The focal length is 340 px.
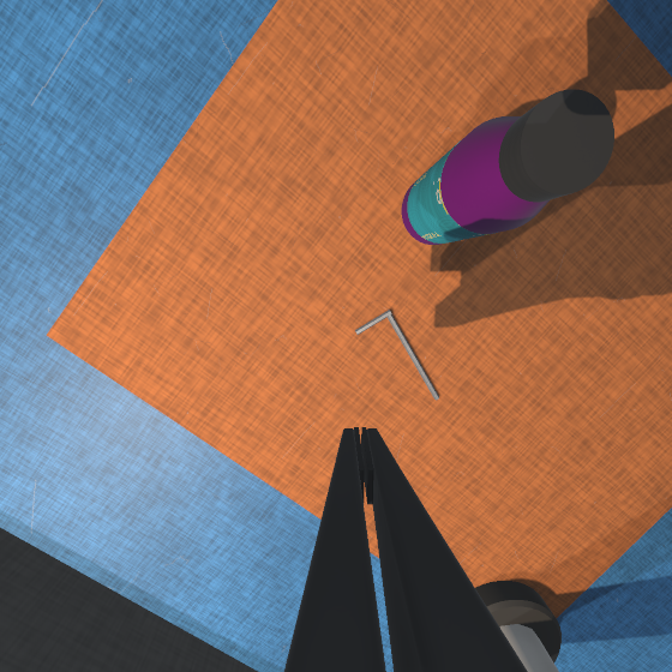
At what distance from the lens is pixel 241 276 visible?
0.228 m

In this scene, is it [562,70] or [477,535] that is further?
[477,535]

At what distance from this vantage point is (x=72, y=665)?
395 mm

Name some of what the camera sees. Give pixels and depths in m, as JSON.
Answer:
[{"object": "hex key", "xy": [405, 343], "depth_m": 0.239}, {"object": "bottle", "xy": [511, 169], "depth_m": 0.113}]

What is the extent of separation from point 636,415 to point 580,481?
0.066 m

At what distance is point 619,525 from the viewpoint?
11.09 inches

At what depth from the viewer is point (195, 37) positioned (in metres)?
0.202

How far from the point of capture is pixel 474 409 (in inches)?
10.05

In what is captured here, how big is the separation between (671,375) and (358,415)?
238 millimetres

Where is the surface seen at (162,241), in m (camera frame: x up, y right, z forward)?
(0.061, -0.111, 0.221)

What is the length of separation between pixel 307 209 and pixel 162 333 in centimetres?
12.7

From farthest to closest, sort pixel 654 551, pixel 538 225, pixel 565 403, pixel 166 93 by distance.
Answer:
pixel 654 551, pixel 565 403, pixel 538 225, pixel 166 93

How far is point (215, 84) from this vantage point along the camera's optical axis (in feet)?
0.679

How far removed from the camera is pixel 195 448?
0.250m

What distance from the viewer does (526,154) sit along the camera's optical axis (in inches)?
4.20

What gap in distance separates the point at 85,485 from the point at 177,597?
0.115m

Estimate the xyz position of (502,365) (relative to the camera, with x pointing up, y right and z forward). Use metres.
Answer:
(-0.021, 0.121, 0.250)

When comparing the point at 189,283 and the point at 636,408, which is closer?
the point at 189,283
